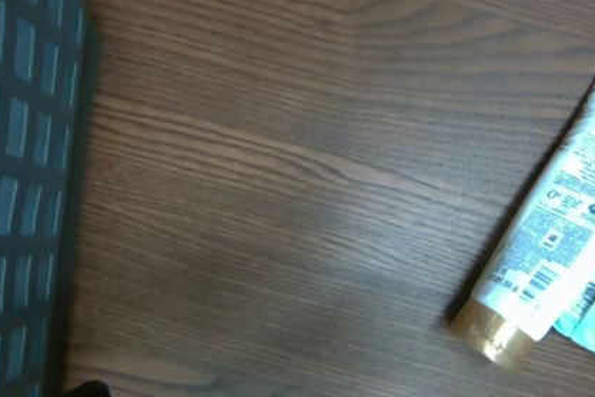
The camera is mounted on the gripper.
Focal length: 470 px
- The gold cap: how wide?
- 0.02 metres
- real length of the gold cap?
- 0.05 metres
